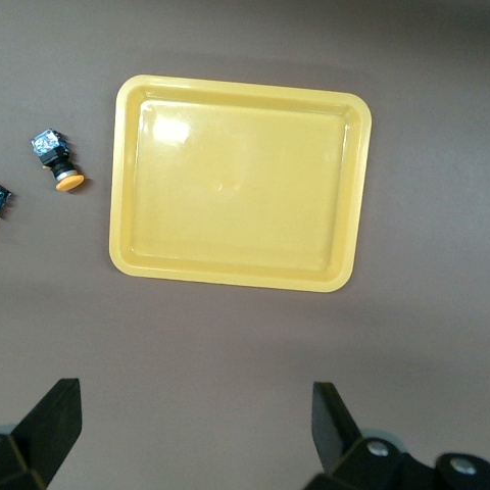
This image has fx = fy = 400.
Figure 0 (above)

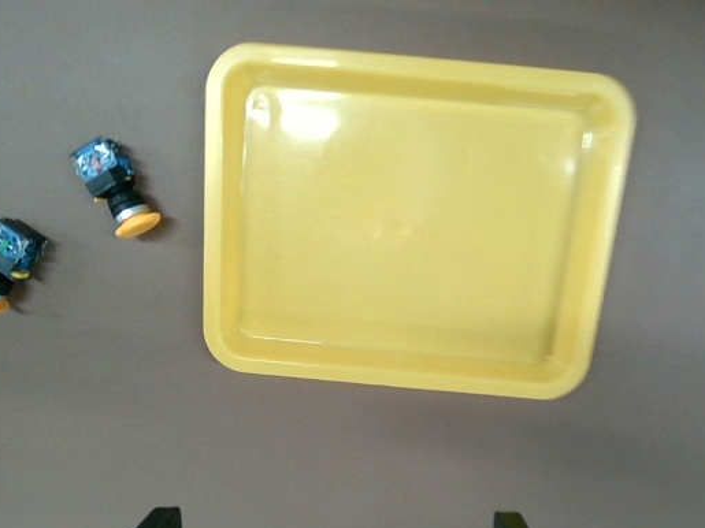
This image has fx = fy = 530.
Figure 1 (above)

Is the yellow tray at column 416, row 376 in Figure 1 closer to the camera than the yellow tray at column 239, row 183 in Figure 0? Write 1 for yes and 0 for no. 1
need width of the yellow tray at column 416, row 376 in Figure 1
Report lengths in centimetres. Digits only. 33.8
